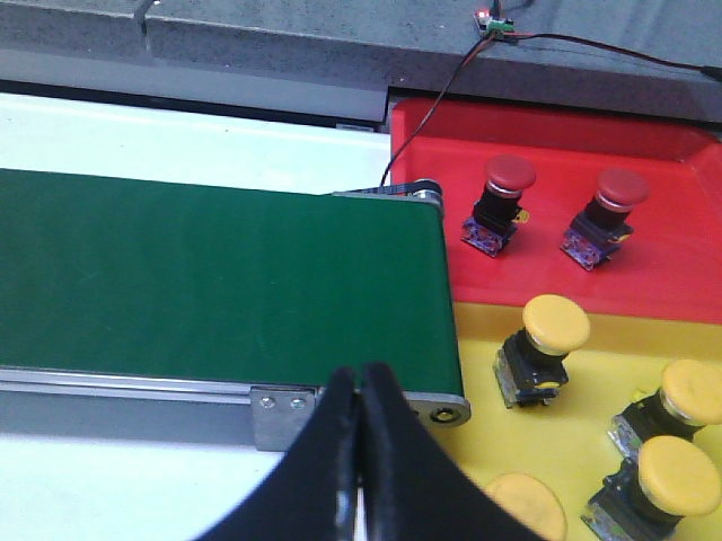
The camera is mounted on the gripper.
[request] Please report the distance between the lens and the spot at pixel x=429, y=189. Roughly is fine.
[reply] 396 mm.
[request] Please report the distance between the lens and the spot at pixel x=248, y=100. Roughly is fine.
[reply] 552 mm.
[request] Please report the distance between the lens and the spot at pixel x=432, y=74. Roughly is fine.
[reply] 503 mm.
